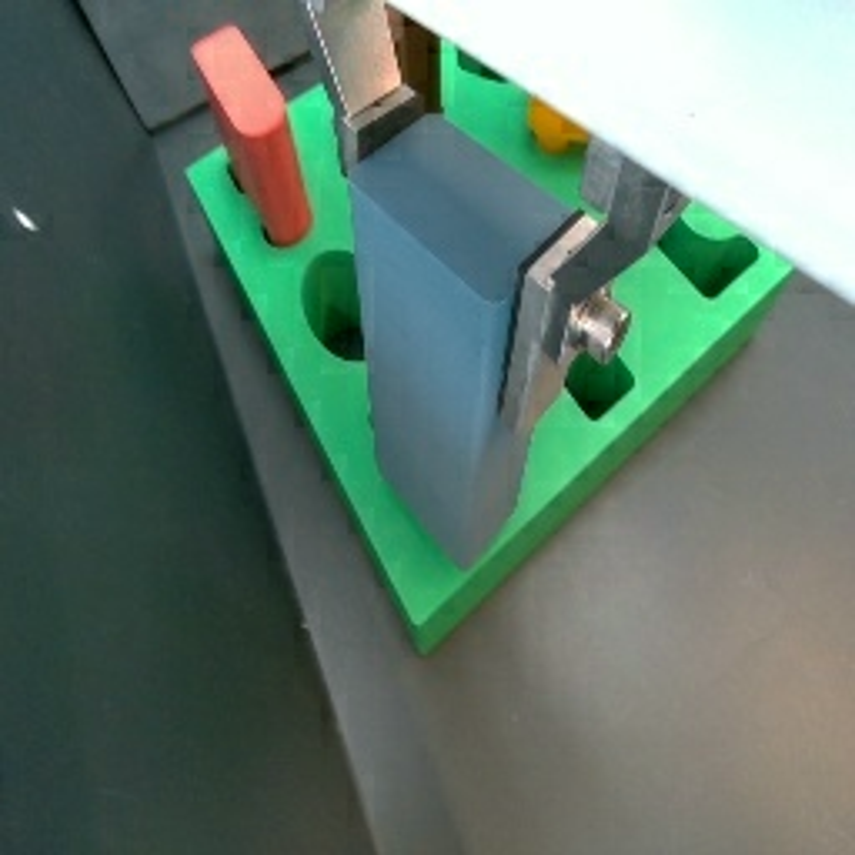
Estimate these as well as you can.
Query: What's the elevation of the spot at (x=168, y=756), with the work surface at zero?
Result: 9.8cm
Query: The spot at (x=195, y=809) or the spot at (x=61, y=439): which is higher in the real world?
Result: The spot at (x=61, y=439)
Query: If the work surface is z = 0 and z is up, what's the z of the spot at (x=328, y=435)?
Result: 5.0cm
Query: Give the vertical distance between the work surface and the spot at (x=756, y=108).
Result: 20.7cm
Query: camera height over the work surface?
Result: 24.9cm
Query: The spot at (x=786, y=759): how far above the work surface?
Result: 0.0cm
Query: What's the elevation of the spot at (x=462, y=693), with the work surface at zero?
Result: 0.0cm
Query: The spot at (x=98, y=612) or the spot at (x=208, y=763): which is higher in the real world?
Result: The spot at (x=98, y=612)
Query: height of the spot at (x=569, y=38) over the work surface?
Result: 20.3cm
